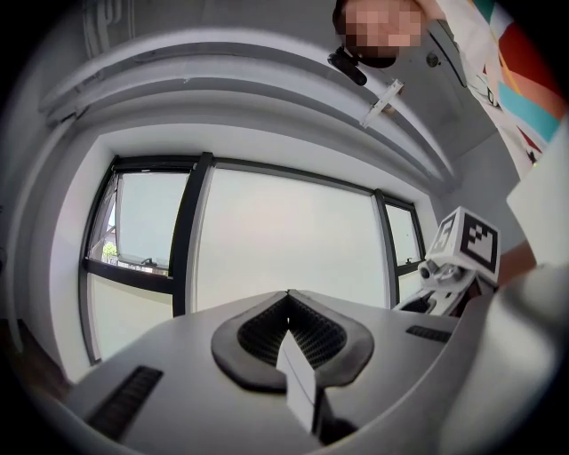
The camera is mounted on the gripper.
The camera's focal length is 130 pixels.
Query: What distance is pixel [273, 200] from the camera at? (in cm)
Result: 96.1 cm
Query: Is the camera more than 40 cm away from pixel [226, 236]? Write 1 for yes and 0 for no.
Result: 1
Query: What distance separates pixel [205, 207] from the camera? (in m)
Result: 0.799 m
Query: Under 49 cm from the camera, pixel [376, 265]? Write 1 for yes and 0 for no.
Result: 0
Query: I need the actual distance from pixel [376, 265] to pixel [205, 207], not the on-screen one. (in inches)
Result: 58.0 in
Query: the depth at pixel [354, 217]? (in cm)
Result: 115.6 cm
